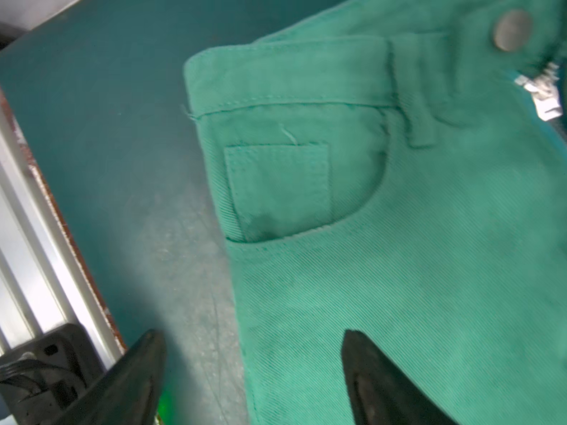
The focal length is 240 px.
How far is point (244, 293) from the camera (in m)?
0.15
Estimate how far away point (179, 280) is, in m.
0.16
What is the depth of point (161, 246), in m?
0.16
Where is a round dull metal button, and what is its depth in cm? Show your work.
Position in the image: (512, 30)
Edges: (497, 22), (528, 38)
Span in pixels = sqrt((528 - 497)^2 + (38 - 22)^2) = 35 px
Physical span: about 1.7 cm
Depth = focal length * physical span / span in pixels = 240 * 1.7 / 35 = 11.7 cm
